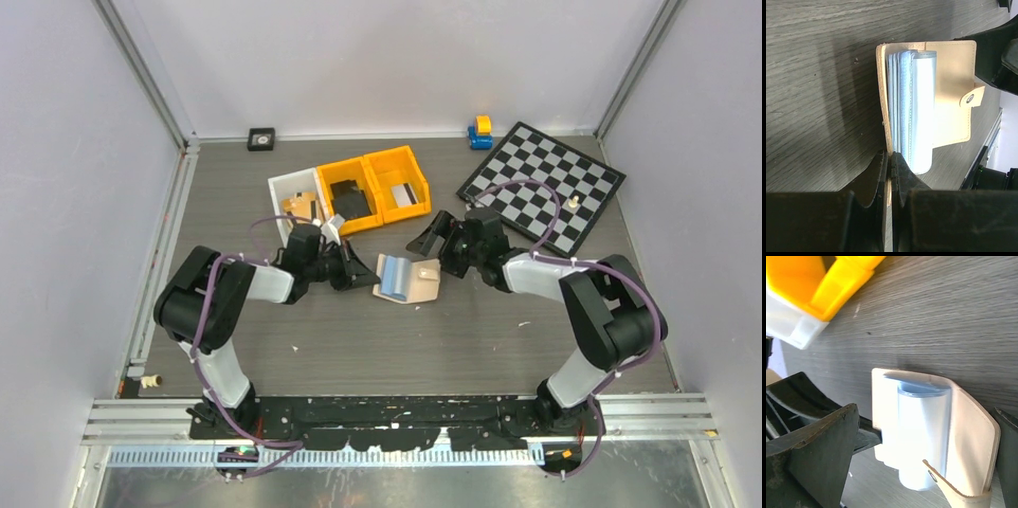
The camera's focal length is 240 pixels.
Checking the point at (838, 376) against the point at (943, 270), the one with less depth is the point at (943, 270).
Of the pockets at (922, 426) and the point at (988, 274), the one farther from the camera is the pockets at (922, 426).
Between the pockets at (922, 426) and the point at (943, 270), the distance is 12.2 cm.
